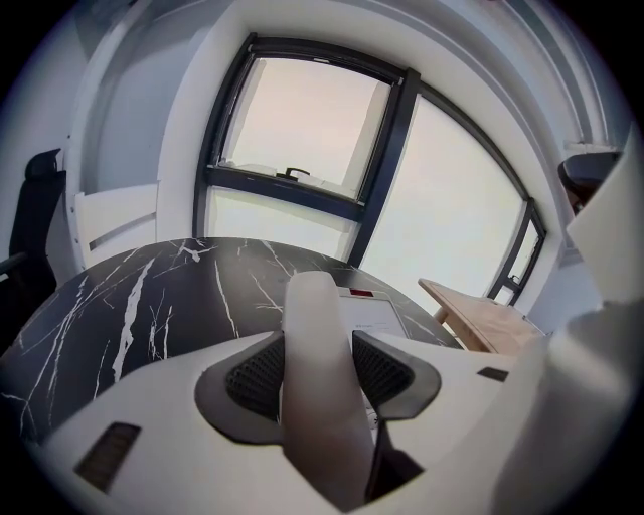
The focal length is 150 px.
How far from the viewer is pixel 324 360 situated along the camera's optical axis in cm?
8.5

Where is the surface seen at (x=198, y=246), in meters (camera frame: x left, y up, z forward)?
(0.302, 0.025, 0.321)

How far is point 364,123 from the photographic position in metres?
0.63

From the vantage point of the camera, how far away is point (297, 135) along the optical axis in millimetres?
653

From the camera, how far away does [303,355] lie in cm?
8.8

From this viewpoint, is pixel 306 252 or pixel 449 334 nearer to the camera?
pixel 449 334

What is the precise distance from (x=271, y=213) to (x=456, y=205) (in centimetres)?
117.9

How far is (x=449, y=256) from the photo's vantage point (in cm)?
92.4

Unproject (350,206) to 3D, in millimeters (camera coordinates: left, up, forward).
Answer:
(-156, 254, 736)

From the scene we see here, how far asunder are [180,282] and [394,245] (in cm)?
98.2

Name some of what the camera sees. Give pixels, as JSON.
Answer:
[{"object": "wooden panel", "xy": [484, 316]}, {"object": "large window", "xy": [301, 121]}, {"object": "handset", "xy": [316, 402]}]

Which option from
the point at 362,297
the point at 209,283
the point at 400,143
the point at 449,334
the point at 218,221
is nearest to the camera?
the point at 362,297

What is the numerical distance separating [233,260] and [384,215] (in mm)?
789

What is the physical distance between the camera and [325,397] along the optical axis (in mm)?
69

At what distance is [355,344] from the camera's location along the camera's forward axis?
3.55 inches

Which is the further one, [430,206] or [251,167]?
[430,206]

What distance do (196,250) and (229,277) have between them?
13.6cm

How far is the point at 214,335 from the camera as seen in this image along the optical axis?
0.15 m
